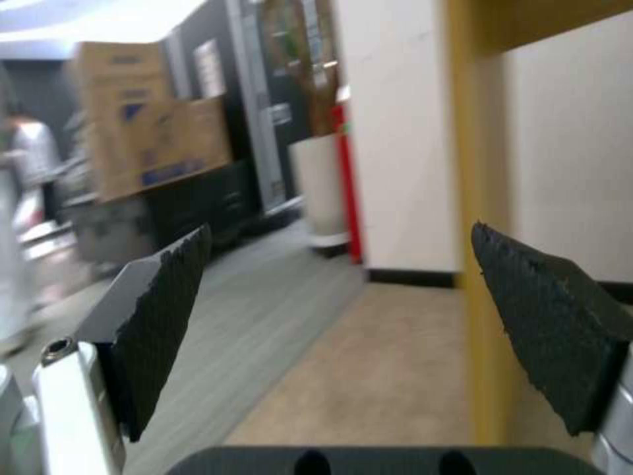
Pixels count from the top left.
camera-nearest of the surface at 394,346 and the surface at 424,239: the surface at 394,346
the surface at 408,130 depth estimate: 111.5cm
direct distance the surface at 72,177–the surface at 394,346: 219.5cm
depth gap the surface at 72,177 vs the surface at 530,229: 107.9cm
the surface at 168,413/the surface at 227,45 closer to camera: the surface at 168,413
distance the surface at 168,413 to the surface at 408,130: 103.6cm
